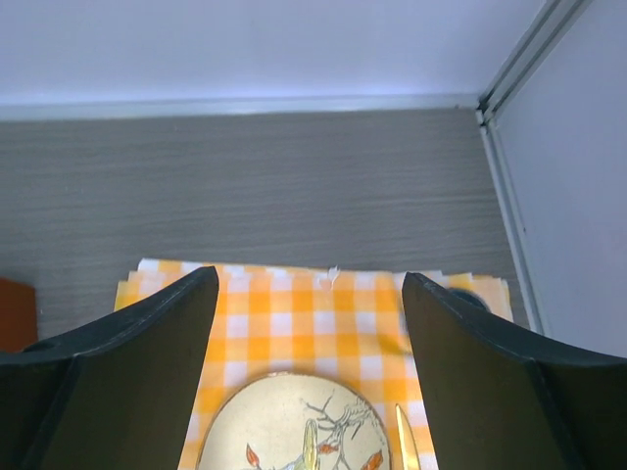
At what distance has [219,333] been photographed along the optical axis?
438mm

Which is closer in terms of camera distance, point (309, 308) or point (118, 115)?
point (309, 308)

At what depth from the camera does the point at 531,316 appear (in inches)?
18.57

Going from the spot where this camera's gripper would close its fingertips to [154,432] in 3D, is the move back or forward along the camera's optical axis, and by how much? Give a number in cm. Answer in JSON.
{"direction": "back", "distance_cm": 5.4}

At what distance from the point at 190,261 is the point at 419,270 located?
0.283 meters

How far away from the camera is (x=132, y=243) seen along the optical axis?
472 millimetres

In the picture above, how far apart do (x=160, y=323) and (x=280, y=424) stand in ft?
1.157

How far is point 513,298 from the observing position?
47.7 centimetres

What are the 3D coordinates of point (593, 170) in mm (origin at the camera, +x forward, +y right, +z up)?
(410, 301, 69)

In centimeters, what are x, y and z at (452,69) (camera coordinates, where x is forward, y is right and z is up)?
(54.1, 19.5, 23.5)

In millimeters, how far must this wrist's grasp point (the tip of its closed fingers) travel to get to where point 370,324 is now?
318

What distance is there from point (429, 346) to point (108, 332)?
0.088m

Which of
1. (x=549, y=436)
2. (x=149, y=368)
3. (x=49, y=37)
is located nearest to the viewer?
(x=549, y=436)

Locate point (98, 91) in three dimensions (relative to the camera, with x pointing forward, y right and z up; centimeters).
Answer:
(52.4, -29.9, 19.7)

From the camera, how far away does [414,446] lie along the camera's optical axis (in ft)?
1.331

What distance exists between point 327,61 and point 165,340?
0.486 meters

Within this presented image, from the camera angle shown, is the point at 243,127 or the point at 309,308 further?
the point at 243,127

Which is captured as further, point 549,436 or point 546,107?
point 546,107

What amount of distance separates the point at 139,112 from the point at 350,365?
0.441 metres

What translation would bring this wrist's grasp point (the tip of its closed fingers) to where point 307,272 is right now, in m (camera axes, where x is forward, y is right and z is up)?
(0.318, -0.007, -0.028)

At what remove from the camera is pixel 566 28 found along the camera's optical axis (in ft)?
1.429

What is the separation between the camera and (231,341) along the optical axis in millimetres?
435

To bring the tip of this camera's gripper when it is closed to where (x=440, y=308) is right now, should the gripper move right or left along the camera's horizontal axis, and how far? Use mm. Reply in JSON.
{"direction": "right", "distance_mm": 38}

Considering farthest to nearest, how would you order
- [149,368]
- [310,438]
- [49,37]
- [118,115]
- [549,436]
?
[118,115] → [49,37] → [310,438] → [149,368] → [549,436]

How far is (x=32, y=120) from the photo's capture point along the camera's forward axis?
522 millimetres

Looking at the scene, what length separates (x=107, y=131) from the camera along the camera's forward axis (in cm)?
52.2

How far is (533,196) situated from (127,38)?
547 mm
